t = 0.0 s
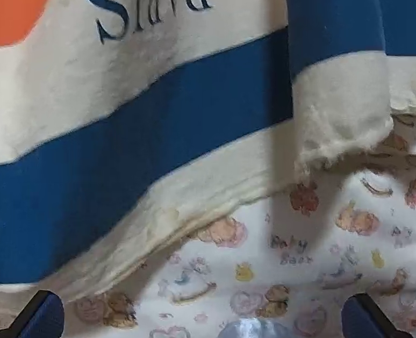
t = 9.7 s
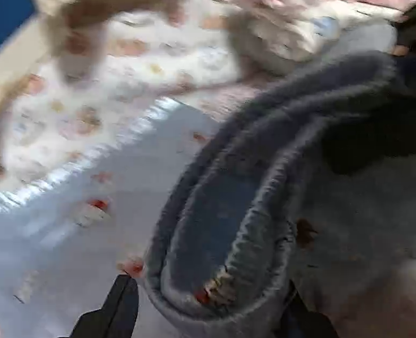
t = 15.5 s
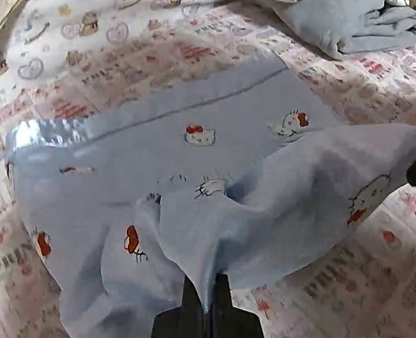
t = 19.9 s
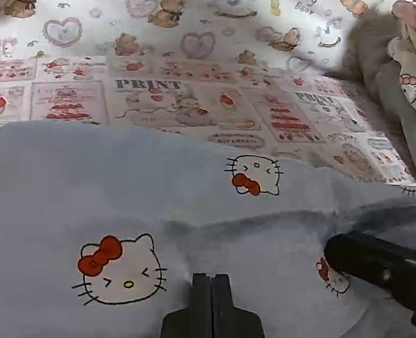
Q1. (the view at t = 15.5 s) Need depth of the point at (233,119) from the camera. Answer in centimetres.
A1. I'd estimate 32.8cm.

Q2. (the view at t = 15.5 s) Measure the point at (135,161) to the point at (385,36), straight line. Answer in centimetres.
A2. Roughly 43.3cm.

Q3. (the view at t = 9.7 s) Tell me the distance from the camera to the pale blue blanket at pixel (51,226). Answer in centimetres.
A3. About 25.2cm from the camera.

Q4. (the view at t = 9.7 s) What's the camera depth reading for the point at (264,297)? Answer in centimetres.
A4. The camera is 8.8cm from the point at (264,297).

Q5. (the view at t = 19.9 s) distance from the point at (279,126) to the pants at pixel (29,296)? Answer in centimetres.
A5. My estimate is 22.5cm.

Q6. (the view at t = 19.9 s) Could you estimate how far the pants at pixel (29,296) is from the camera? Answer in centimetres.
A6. It's roughly 9.3cm from the lens.

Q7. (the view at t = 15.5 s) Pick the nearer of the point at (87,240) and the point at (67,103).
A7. Should be the point at (87,240).

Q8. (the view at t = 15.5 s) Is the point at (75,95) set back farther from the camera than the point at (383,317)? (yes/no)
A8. Yes

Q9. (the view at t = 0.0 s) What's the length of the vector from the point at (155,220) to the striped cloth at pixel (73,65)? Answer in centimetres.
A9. 11.5cm or so.

